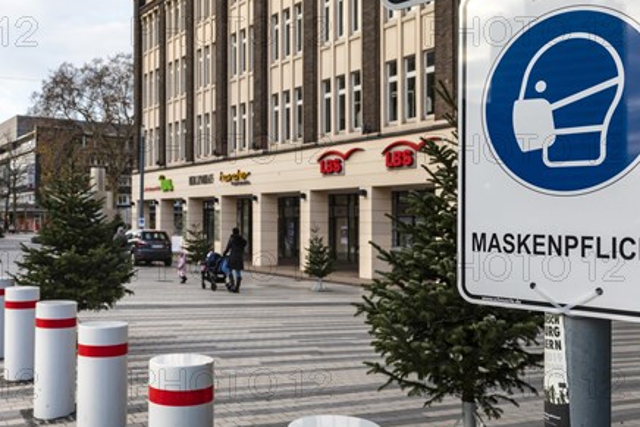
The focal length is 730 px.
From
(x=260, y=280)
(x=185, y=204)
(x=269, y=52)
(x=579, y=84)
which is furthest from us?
(x=185, y=204)

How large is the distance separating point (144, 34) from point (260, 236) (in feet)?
71.0

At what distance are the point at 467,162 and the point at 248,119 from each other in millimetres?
34417

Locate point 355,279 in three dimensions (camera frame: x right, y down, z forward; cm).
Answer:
(127, 236, 2633)

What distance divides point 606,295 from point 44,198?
11138 millimetres

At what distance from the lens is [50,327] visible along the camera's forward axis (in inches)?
264

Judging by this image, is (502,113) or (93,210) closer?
(502,113)

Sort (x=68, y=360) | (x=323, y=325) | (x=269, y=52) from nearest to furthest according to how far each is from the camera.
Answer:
(x=68, y=360)
(x=323, y=325)
(x=269, y=52)

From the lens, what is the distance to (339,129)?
28948mm

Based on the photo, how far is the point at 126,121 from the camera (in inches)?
2301

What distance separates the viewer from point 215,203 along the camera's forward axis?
3954 cm

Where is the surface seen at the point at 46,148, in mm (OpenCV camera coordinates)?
(-23760, -5597, 61921)

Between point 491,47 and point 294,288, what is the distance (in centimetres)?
2202

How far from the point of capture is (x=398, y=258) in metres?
5.62

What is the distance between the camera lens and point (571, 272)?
135 centimetres

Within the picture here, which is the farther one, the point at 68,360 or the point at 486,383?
the point at 68,360

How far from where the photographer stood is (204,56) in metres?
40.5

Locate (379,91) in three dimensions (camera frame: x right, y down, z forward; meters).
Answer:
(2.13, -4.38, 26.27)

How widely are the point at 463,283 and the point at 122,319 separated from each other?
524 inches

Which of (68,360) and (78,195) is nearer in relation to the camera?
(68,360)

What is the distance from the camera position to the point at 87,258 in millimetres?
10754

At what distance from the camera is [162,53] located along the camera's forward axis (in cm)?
4611

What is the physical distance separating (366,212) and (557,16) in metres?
25.1
